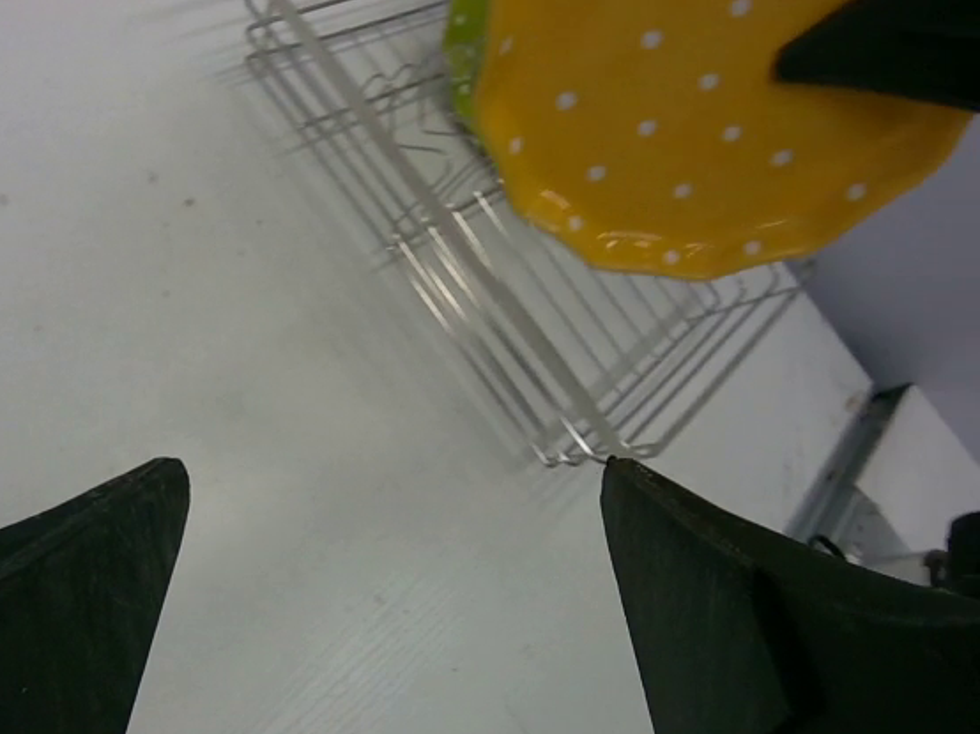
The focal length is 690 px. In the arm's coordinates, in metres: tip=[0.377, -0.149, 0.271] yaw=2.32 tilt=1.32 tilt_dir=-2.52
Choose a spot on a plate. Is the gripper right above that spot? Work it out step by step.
Plate: pixel (635, 122)
Going straight down, the gripper lands at: (195, 608)
Error right in the image ~ 0.116 m
Error up in the image ~ 0.170 m
Image right, in the arm's axes = (cos(yaw), sin(yaw)) = (cos(2.32), sin(2.32)) = (-0.681, 0.732)
Image up, in the arm's axes = (-sin(yaw), cos(yaw)) = (-0.732, -0.681)
Move = error right * image right + error up * image up = 0.116 * (-0.681, 0.732) + 0.170 * (-0.732, -0.681) = (-0.203, -0.031) m
New position = tip + move = (0.377, -0.149) + (-0.203, -0.031) = (0.174, -0.180) m
Length of the move = sqrt((-0.203)**2 + (-0.031)**2) = 0.205 m
Lined up (within 0.02 m)? 0.205 >= 0.02, so no
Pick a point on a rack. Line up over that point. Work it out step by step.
Rack: pixel (597, 363)
Going straight down, the gripper lands at: (195, 608)
Error right in the image ~ 0.296 m
Error up in the image ~ 0.207 m
Image right, in the arm's axes = (cos(yaw), sin(yaw)) = (cos(2.32), sin(2.32)) = (-0.681, 0.732)
Image up, in the arm's axes = (-sin(yaw), cos(yaw)) = (-0.732, -0.681)
Move = error right * image right + error up * image up = 0.296 * (-0.681, 0.732) + 0.207 * (-0.732, -0.681) = (-0.353, 0.076) m
New position = tip + move = (0.377, -0.149) + (-0.353, 0.076) = (0.024, -0.073) m
Length of the move = sqrt((-0.353)**2 + 0.076**2) = 0.361 m
Lined up before the move (within 0.02 m)? 0.361 >= 0.02, so no
